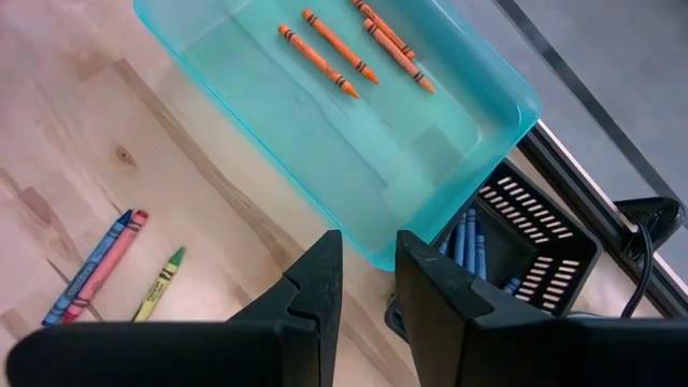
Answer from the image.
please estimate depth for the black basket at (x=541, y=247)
Estimated at 308 mm.
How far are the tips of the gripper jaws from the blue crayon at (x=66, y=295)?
About 245 mm.
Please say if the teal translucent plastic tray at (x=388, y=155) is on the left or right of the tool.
Right, I think.
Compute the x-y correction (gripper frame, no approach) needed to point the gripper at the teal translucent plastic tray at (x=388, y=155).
Shift 30 mm to the right and 23 mm down.
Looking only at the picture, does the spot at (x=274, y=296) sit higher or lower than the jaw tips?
The spot at (x=274, y=296) is lower in the picture.
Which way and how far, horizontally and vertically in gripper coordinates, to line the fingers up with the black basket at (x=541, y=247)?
To line the gripper up with the black basket at (x=541, y=247) in its own frame, it should move 165 mm to the right and 99 mm down.
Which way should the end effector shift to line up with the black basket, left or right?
For the black basket, it's right.
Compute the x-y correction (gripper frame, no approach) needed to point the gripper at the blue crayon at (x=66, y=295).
In the gripper frame, pointing the fingers straight at the blue crayon at (x=66, y=295) calls for a shift of 201 mm to the left and 96 mm down.
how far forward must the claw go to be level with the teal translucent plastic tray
About 204 mm along the axis.
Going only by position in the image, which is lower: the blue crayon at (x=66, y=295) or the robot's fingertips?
The blue crayon at (x=66, y=295) is lower in the image.
